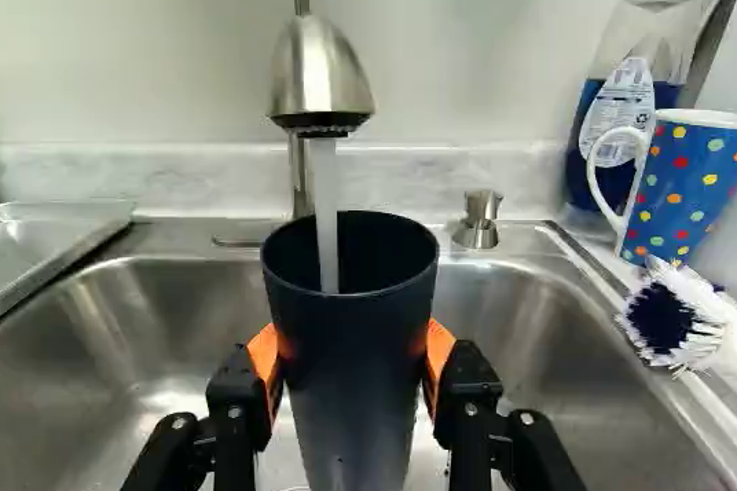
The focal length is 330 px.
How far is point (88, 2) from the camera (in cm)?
37.6
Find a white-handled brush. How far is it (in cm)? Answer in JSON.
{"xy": [674, 321], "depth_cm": 21.9}
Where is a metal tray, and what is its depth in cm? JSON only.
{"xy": [2, 264], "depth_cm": 38.0}
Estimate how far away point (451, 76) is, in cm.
40.2
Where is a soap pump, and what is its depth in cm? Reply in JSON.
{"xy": [480, 219], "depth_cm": 37.5}
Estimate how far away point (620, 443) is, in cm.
25.0
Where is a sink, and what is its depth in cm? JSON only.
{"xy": [556, 340], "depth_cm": 33.0}
